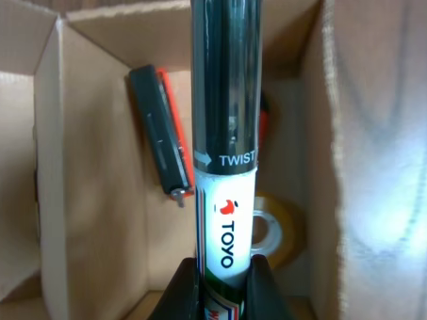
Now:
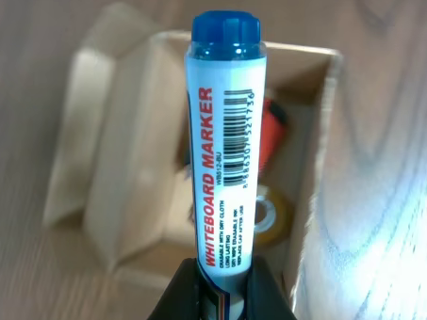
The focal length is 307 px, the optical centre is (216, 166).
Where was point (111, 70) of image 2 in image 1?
[31, 91]
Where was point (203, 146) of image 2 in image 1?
moved
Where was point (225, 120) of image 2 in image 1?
moved
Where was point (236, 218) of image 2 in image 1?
moved
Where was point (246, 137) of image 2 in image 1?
moved
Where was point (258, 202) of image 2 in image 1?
[256, 217]
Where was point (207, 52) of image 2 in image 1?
moved
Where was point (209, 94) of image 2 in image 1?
moved
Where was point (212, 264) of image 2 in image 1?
moved
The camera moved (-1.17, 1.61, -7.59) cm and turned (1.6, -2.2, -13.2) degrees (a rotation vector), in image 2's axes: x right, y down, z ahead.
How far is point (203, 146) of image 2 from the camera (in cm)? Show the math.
Match in image 1: it moved, so can't triangulate
Depth ≈ 6.6 cm
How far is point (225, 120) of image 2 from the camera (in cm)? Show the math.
Match in image 1: it moved, so can't triangulate
Depth ≈ 6.2 cm
